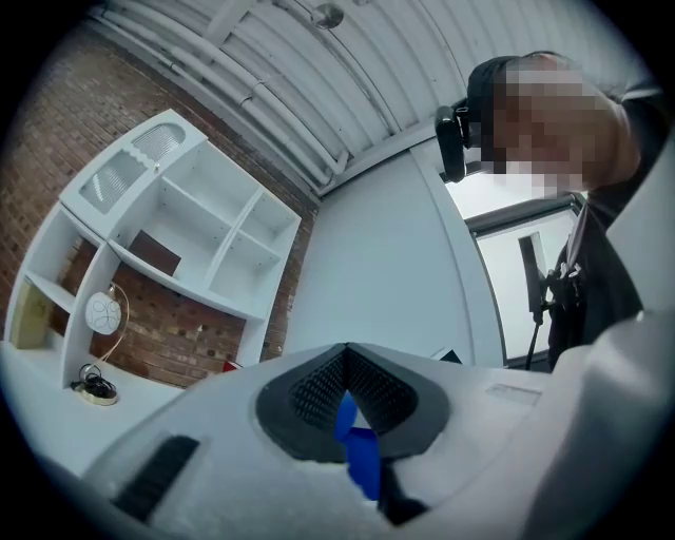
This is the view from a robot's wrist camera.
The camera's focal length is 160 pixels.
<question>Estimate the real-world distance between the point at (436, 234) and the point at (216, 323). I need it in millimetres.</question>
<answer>Best guess: 1233 mm.</answer>
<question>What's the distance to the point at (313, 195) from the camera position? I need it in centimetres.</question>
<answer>Depth: 167.4 cm.</answer>
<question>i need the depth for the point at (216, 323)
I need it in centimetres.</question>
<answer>71.3 cm, roughly.</answer>
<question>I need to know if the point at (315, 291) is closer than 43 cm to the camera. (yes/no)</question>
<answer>No.</answer>
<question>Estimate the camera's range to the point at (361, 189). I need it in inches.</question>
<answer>Estimated at 54.3 in.</answer>
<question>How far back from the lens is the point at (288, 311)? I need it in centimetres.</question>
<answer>About 111.0 cm.</answer>
